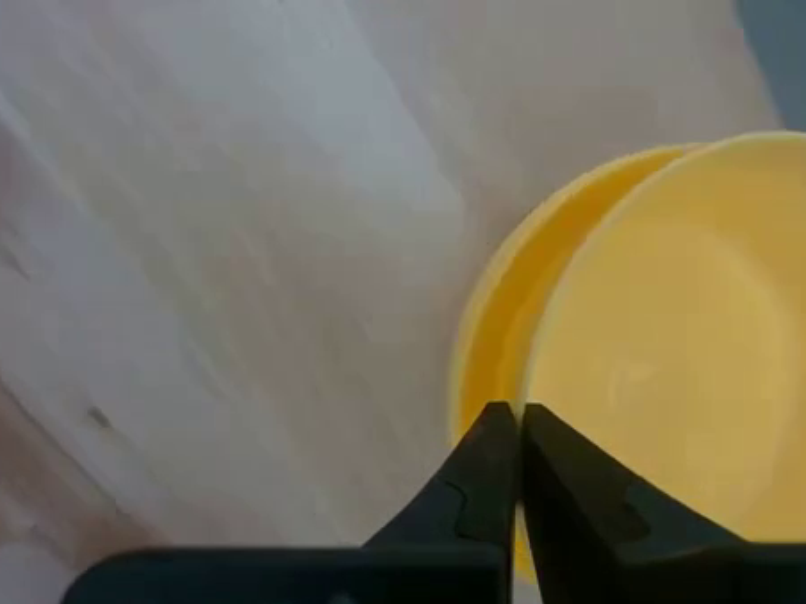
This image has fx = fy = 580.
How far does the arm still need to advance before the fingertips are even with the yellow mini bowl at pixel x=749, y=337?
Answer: ~0.047m.
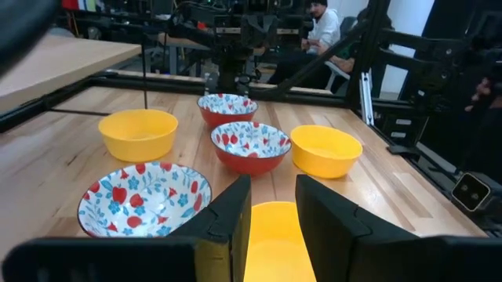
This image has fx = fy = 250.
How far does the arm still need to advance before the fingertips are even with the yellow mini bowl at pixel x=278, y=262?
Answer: ~0.105m.
